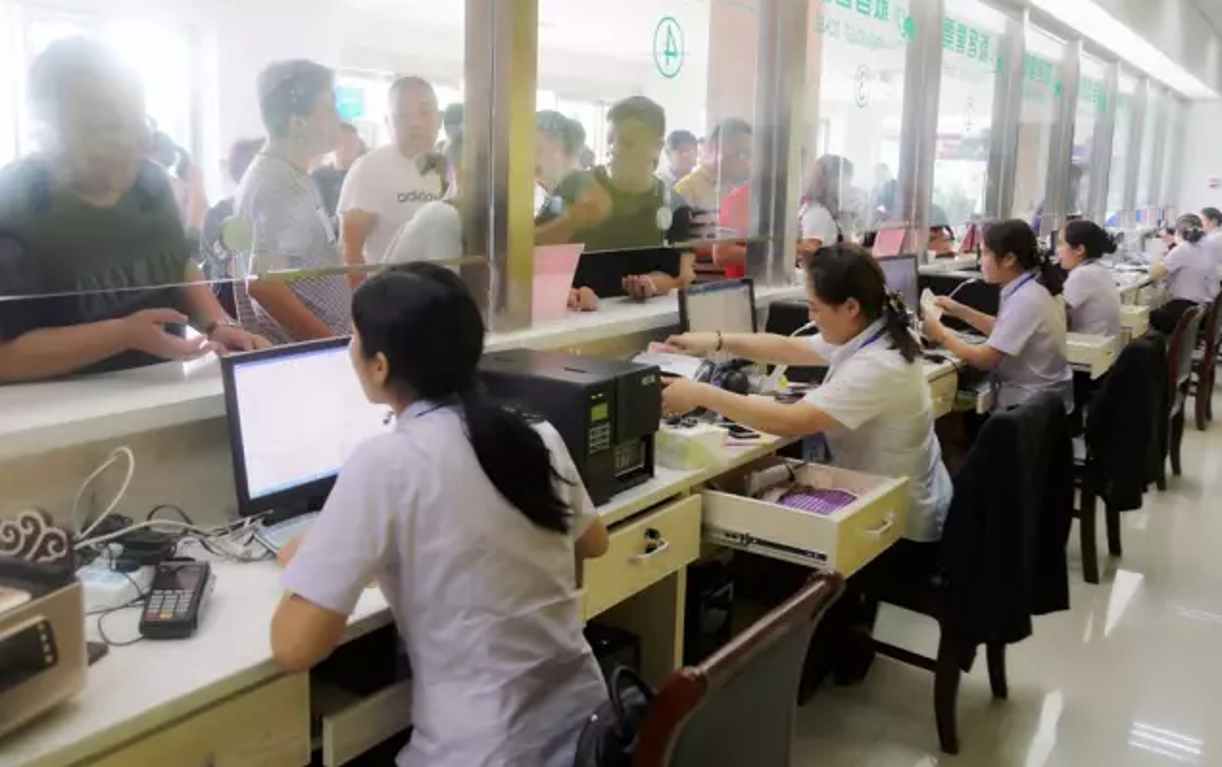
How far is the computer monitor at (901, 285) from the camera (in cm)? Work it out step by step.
Endpoints: (909, 254), (909, 311)
Real size ≈ 22.7 cm
Size in the image = 311 − 254 = 57 px
Focal length ≈ 1070 px
Depth = focal length × real size / size in the image = 1070 × 22.7 / 57 = 426.1 cm
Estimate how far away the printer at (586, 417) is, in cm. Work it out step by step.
Endpoints: (480, 379), (660, 379)
Real size ≈ 34.2 cm
Size in the image = 660 − 480 = 180 px
Depth = focal length × real size / size in the image = 1070 × 34.2 / 180 = 203.3 cm
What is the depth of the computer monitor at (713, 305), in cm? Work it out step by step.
Endpoints: (679, 305), (755, 305)
Real size ≈ 22.9 cm
Size in the image = 755 − 679 = 76 px
Depth = focal length × real size / size in the image = 1070 × 22.9 / 76 = 322.4 cm
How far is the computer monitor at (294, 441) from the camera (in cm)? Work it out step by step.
Endpoints: (304, 342), (304, 513)
Real size ≈ 29.9 cm
Size in the image = 513 − 342 = 171 px
Depth = focal length × real size / size in the image = 1070 × 29.9 / 171 = 187.1 cm
